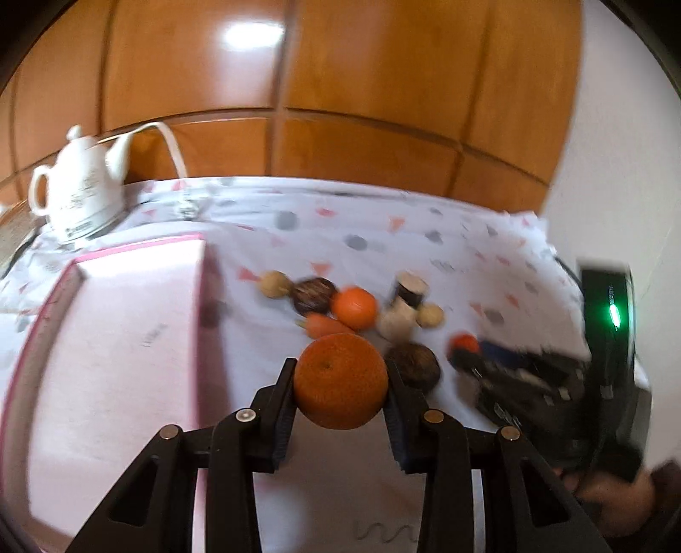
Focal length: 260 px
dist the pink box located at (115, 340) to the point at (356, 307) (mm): 212
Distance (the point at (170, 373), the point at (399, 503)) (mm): 175
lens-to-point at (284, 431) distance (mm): 79
